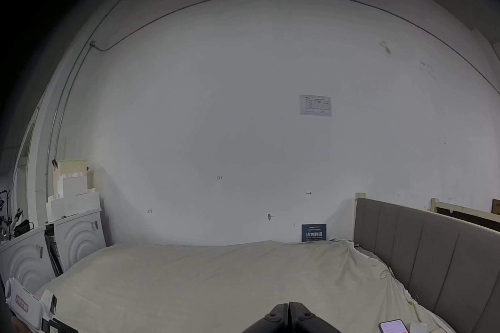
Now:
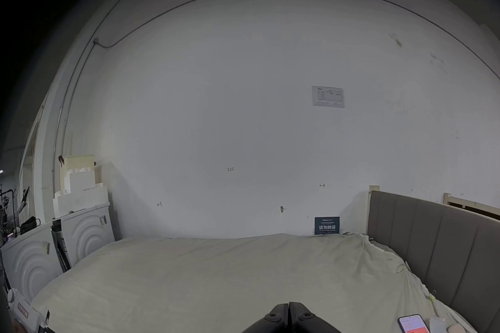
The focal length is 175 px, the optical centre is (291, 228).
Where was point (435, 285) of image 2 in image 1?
[418, 290]
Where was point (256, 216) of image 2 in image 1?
[243, 224]
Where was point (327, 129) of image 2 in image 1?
[314, 138]
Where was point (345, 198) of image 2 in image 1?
[332, 205]
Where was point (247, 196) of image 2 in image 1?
[235, 204]
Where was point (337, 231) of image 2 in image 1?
[324, 238]
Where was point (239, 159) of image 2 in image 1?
[228, 168]
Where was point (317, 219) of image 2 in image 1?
[303, 226]
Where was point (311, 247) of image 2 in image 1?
[297, 253]
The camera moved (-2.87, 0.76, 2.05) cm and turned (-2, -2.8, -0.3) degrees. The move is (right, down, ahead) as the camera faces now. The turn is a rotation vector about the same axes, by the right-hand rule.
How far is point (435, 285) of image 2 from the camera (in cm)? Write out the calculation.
Same point in image 1: (418, 290)
Lens distortion: too large to triangulate
Depth by eye ≈ 44.8 cm
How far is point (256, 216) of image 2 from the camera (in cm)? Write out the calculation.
Same point in image 1: (243, 224)
Lens distortion: small
With the camera's turn undone = (243, 224) rotated by (2, 2.8, 0.3) degrees = (252, 218)
Shift in x = 252 − 256 = -4 px, too small to triangulate
Depth by eye ≈ 117.4 cm
